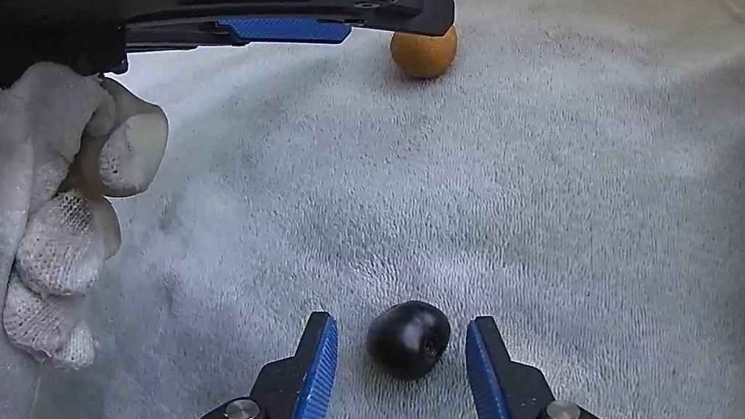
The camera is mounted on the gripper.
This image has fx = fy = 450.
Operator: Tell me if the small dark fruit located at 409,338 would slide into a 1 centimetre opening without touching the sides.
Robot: Nope.
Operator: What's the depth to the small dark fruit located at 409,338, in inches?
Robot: The depth is 4.8 inches.
